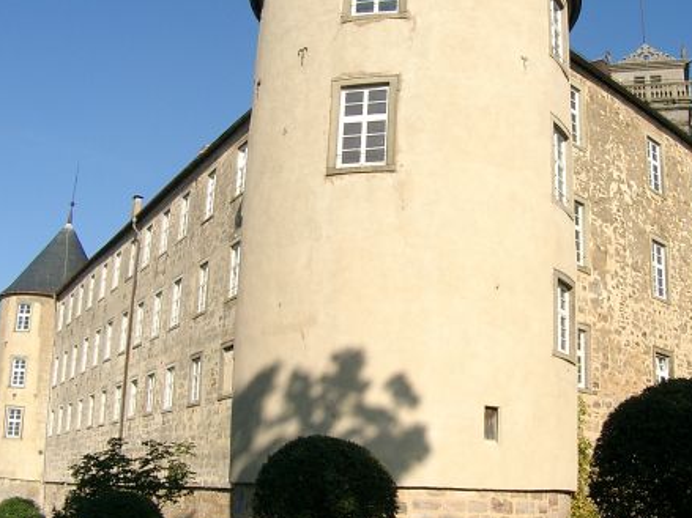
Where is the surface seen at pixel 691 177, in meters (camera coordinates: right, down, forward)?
(10.42, -2.47, 29.32)

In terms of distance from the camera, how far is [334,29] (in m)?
18.9

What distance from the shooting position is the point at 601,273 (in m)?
24.2

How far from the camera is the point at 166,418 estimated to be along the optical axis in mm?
31422

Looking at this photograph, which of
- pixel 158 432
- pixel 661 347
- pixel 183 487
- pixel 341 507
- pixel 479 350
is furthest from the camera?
pixel 158 432

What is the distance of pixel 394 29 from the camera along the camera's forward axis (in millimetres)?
18430

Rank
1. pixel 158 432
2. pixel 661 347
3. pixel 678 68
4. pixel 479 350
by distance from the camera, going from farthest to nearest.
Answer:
pixel 678 68 → pixel 158 432 → pixel 661 347 → pixel 479 350

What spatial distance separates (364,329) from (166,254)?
18783 millimetres

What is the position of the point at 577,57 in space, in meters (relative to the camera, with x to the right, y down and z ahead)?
(5.64, -4.92, 23.79)

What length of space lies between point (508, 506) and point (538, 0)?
9840 mm

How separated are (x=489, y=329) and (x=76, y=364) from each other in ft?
112

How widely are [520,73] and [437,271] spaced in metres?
4.50

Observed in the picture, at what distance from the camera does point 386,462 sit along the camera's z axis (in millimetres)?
16478

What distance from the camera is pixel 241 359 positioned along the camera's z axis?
18.7 m

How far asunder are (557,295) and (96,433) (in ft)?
88.3

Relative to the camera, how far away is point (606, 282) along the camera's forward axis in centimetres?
2433

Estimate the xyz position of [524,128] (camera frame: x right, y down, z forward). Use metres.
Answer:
(3.36, -2.47, 18.54)

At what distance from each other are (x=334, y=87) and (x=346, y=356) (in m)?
5.08

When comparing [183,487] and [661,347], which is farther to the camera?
[661,347]

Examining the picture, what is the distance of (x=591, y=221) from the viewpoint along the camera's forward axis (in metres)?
24.1

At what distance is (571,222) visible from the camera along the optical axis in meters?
20.0

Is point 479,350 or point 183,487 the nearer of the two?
point 479,350

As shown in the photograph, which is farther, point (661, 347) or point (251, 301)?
point (661, 347)
